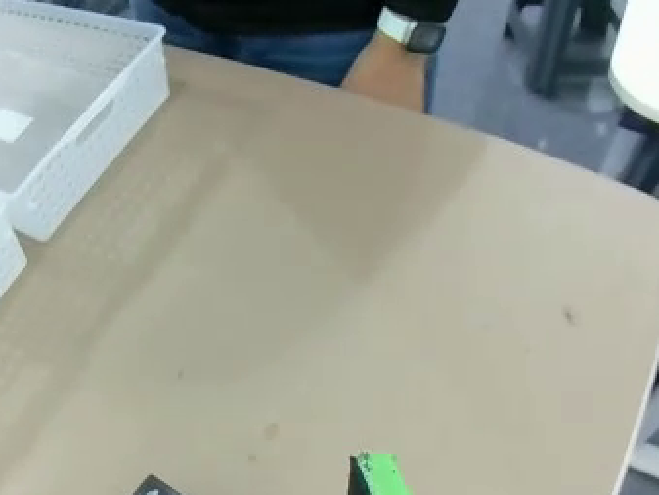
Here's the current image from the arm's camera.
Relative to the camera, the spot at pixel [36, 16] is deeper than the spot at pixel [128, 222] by eight centimetres.
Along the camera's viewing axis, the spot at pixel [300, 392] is forty-six centimetres out.
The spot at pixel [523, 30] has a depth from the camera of one hundred ninety-nine centimetres.
